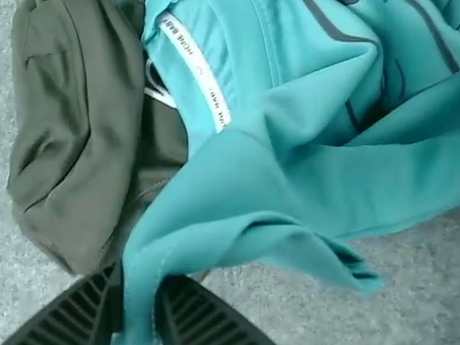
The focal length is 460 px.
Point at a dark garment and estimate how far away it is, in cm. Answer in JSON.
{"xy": [100, 146], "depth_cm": 25.2}
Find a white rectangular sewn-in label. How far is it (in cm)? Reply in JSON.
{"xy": [177, 32], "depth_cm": 24.7}
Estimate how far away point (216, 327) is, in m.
0.101
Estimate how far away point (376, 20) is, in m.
0.233
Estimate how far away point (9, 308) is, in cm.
31.8
